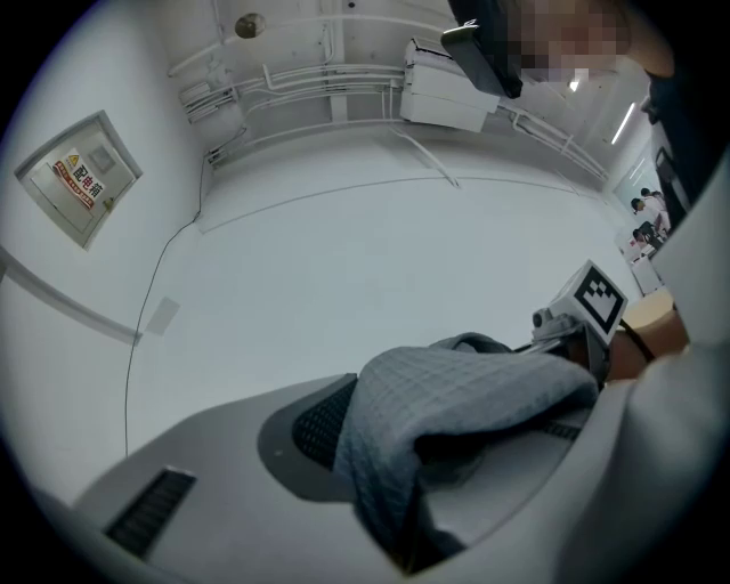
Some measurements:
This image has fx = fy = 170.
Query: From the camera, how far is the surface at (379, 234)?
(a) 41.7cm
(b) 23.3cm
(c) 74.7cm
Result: (c)
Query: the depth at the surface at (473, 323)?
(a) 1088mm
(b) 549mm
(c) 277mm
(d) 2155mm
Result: (b)
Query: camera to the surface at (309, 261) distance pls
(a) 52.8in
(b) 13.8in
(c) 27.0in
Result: (c)
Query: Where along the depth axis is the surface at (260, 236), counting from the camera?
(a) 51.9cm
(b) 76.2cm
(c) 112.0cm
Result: (b)
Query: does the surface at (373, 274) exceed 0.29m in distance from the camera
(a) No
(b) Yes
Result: (b)
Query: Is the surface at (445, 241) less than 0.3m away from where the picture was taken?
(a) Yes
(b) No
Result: (b)
